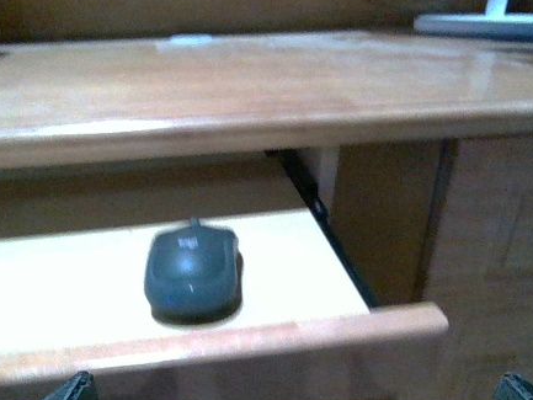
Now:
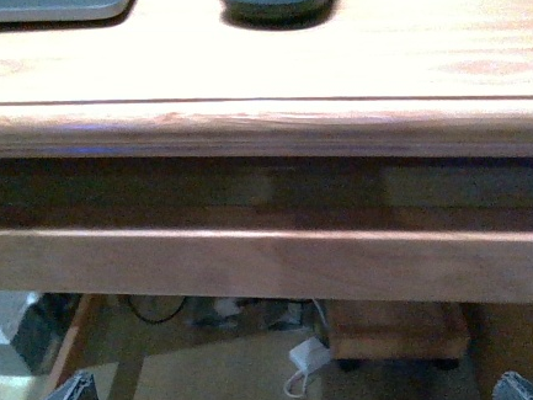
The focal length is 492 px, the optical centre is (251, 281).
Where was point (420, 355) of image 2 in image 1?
hidden
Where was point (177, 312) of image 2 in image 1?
out of view
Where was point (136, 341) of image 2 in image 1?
out of view
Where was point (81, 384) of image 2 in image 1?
on the gripper
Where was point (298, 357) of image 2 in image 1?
out of view
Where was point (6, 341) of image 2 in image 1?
out of view
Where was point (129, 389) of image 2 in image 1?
out of view
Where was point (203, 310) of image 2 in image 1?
hidden
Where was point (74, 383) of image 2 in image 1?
on the gripper
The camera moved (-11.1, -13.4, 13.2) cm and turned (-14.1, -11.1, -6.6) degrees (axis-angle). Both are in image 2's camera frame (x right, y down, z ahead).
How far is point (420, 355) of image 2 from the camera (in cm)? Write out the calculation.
In image 1: hidden, so can't triangulate
Depth ~ 90.9 cm
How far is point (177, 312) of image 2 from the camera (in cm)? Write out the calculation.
In image 1: out of view, so can't triangulate
Depth ~ 115.4 cm
